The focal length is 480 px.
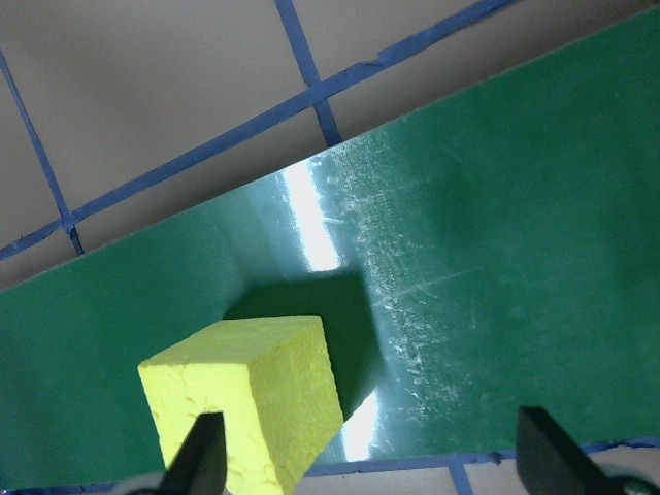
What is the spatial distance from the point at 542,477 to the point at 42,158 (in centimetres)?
41.7

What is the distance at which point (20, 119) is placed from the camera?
39.0cm

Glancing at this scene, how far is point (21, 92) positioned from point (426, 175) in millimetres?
357

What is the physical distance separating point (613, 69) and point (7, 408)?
1.446 feet

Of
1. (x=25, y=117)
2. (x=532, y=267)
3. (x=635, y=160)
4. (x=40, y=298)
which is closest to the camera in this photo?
(x=635, y=160)

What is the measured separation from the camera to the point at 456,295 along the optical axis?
0.670ft

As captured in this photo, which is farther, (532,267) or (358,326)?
(358,326)

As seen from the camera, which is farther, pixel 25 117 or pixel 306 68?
pixel 25 117

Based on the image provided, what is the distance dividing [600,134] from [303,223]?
5.03 inches

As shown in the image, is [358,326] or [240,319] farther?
[240,319]

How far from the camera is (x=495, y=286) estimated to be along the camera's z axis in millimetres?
197

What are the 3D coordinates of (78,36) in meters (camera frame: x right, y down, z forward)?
(-0.187, -0.154, 0.347)

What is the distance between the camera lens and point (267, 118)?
0.30 meters

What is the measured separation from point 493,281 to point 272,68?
0.19 meters

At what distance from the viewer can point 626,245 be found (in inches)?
6.92

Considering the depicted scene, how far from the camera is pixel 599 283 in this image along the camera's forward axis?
181 mm

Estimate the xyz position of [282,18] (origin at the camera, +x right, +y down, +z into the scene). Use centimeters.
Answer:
(-3.1, -13.6, 28.4)

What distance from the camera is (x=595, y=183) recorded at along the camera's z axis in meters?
0.18

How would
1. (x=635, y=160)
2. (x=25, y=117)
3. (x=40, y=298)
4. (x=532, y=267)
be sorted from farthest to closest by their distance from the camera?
(x=25, y=117) → (x=40, y=298) → (x=532, y=267) → (x=635, y=160)

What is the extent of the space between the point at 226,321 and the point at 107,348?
0.332 ft

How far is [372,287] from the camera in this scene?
22.0cm

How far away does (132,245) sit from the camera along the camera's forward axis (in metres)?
0.28

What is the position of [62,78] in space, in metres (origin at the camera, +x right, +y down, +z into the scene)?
(-0.207, -0.128, 0.362)
